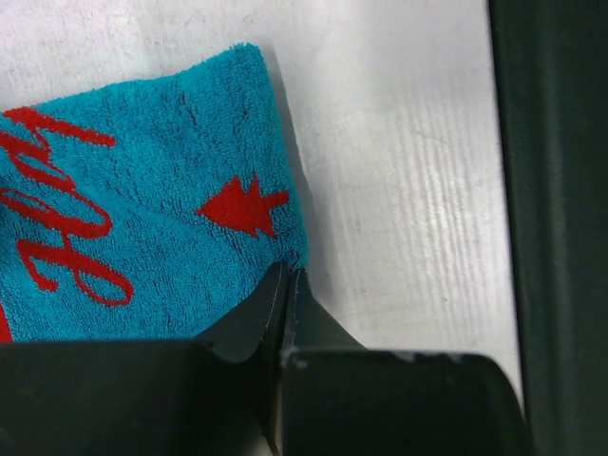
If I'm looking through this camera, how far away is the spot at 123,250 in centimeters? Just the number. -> 16.3
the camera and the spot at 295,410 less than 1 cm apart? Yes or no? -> no
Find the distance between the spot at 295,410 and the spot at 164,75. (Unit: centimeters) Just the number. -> 15.9
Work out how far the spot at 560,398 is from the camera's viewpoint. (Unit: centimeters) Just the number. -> 16.8
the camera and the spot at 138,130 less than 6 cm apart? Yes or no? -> no
